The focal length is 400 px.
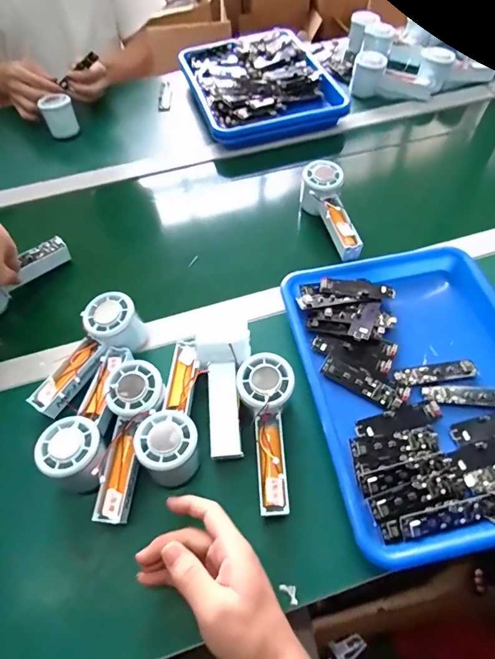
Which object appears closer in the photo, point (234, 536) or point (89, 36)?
point (234, 536)

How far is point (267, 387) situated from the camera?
40.0 cm

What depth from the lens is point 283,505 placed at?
14.61 inches

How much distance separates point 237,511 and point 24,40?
3.505ft

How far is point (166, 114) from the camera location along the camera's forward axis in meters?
0.812

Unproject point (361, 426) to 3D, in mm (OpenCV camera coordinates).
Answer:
(121, 103, 428)

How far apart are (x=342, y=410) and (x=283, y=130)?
523 millimetres

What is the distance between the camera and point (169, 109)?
81.4 cm

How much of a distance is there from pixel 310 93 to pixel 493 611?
0.936 meters

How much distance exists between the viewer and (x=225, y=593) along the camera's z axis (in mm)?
301

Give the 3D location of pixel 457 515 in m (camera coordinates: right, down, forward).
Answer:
(0.195, 0.173, 0.375)

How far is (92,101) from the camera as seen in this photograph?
0.820m

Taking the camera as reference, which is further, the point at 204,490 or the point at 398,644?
the point at 398,644

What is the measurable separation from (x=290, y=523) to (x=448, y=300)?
33.7cm

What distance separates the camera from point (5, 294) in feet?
1.778

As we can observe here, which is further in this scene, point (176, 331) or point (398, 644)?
point (398, 644)

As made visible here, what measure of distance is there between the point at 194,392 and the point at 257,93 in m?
0.577

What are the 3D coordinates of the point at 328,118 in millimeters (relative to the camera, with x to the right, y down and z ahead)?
(147, -381, 729)

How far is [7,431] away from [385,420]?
413 millimetres

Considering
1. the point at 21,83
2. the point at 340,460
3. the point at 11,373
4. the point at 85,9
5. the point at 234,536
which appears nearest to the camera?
the point at 234,536

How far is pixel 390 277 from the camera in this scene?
21.07 inches

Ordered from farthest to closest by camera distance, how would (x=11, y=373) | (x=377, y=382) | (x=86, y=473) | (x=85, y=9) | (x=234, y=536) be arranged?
(x=85, y=9) > (x=11, y=373) > (x=377, y=382) > (x=86, y=473) > (x=234, y=536)

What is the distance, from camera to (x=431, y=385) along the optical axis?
45.1 centimetres
